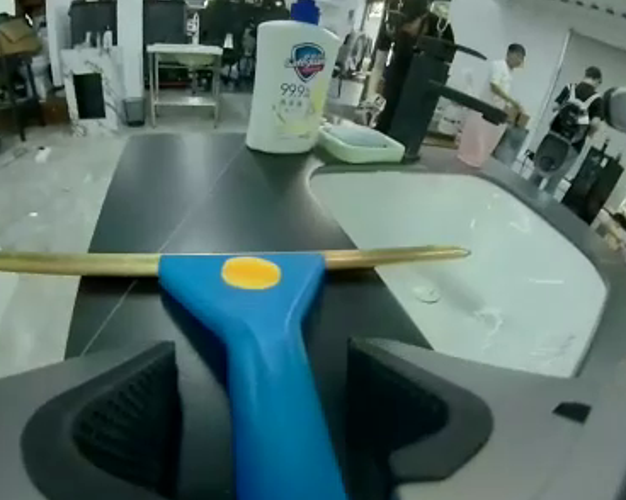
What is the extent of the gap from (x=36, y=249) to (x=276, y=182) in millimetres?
1605

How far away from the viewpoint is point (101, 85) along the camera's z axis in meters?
1.603

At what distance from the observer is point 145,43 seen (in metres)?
1.942

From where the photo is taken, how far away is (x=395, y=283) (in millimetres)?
206

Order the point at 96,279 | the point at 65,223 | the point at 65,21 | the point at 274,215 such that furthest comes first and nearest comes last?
the point at 65,21
the point at 65,223
the point at 274,215
the point at 96,279

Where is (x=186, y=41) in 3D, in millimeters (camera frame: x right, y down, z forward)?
(-1390, -2418, 2175)

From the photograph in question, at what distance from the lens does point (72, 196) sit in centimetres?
127.2

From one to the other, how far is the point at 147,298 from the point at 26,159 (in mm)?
2835

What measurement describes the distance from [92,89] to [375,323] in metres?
2.955

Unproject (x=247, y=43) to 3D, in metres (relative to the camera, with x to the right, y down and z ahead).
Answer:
(-0.743, -2.626, 2.593)

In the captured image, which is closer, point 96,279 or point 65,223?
point 96,279

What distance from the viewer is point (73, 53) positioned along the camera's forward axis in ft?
4.152

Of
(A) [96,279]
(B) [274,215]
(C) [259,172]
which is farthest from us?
(C) [259,172]

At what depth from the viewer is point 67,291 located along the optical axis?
86.7cm

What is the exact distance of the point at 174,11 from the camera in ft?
6.109

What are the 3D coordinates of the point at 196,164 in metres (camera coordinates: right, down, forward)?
(-0.129, -0.096, 0.258)

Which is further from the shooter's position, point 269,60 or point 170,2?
point 170,2

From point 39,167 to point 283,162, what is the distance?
2491 millimetres

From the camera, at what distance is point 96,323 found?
112 mm

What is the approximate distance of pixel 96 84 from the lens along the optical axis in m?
1.574

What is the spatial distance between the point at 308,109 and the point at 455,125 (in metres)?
5.051

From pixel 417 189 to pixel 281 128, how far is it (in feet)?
0.663

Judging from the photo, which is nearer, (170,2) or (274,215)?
(274,215)
